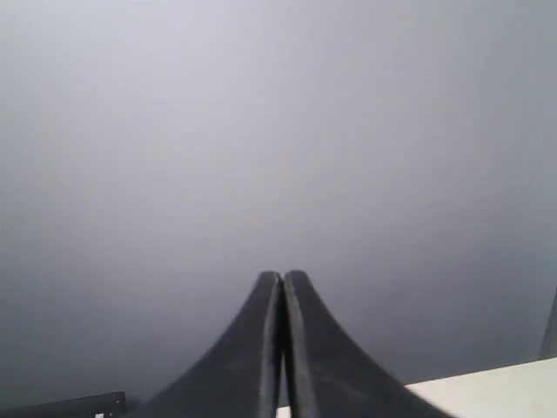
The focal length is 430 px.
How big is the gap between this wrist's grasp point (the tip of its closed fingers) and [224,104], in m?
0.727

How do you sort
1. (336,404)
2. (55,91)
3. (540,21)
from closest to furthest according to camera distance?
(336,404) → (55,91) → (540,21)

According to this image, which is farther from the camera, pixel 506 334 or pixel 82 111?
pixel 506 334

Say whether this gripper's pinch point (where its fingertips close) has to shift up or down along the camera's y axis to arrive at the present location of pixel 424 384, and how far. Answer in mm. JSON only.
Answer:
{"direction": "down", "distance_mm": 303}

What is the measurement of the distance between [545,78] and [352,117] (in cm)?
44.3

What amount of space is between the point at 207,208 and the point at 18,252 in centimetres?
36.1

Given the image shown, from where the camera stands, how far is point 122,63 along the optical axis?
0.754m

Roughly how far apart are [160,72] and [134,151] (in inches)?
6.08

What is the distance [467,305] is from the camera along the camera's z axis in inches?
43.48

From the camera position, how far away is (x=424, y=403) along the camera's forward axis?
6.1cm

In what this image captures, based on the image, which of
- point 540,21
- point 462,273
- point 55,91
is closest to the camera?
point 55,91

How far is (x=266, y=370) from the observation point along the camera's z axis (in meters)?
0.072

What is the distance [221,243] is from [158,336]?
250mm

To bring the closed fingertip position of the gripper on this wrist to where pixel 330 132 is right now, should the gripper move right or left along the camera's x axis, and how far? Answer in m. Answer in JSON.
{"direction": "right", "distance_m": 0.108}

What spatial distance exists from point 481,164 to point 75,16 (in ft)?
2.842

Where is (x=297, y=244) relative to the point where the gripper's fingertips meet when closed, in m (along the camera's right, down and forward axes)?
(0.044, 0.086, 0.824)

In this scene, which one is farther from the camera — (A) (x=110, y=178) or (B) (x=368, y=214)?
(B) (x=368, y=214)

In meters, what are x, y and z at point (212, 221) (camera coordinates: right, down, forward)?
(-0.132, 0.064, 0.884)

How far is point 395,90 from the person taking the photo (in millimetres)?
876

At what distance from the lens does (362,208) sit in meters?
0.950

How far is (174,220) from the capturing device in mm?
865

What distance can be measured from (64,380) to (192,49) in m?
0.736

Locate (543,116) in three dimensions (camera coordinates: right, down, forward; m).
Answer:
(0.596, -0.166, 0.969)

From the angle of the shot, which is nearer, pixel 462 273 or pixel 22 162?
pixel 22 162

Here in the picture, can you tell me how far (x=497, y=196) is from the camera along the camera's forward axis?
1.012m

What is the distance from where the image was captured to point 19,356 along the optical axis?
2.902 feet

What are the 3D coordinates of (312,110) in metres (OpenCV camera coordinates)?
(0.072, -0.160, 0.853)
